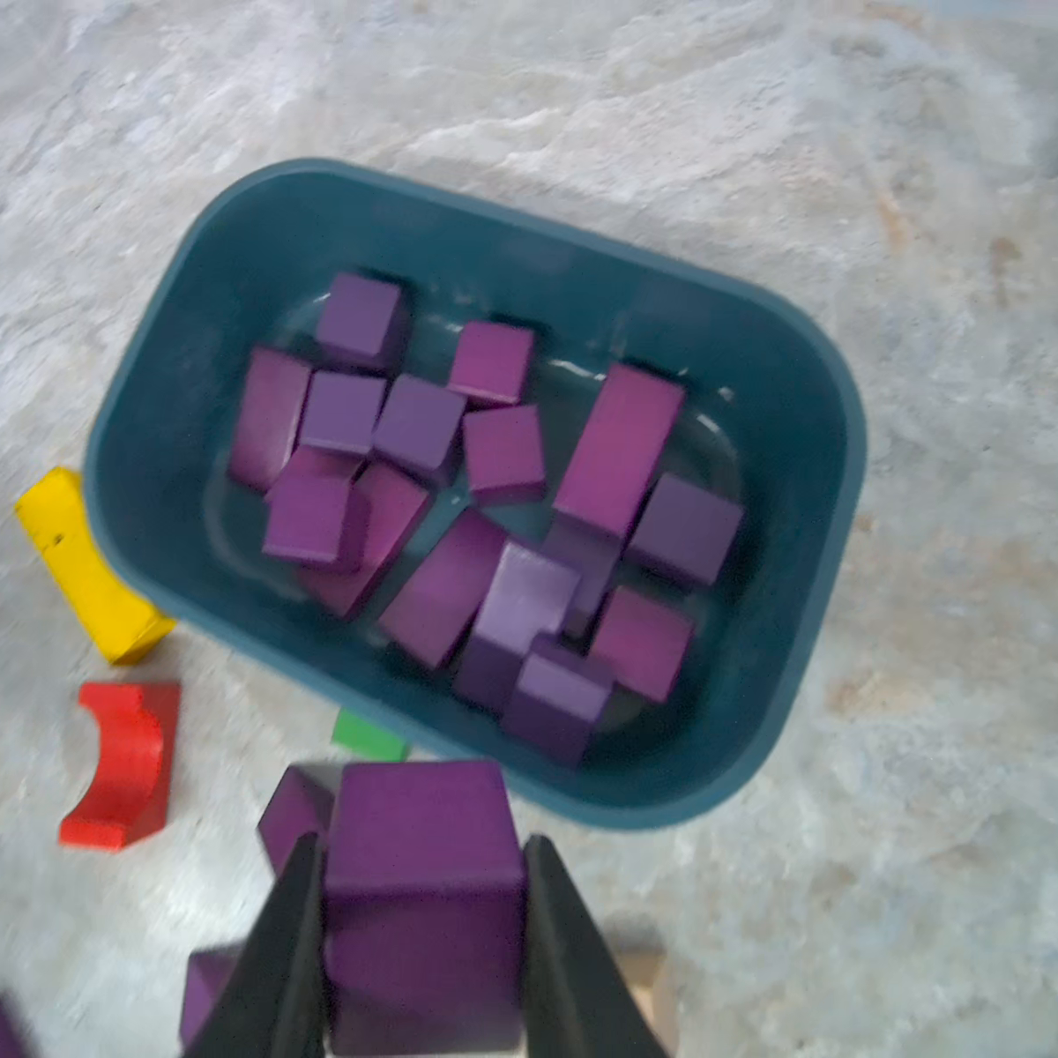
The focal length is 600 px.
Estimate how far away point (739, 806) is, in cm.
21.4
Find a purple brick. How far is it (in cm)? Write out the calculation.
Position in the image: (422, 861)
Edges: (324, 908), (524, 908)
Size in the image = 524 - 324 = 200 px
Physical size ≈ 2.6 cm
Depth = focal length × physical size / size in the image = 600 × 2.6 / 200 = 7.8 cm
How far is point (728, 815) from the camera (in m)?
0.213
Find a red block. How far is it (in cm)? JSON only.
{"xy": [116, 817], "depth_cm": 22.6}
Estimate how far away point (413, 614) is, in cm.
22.4
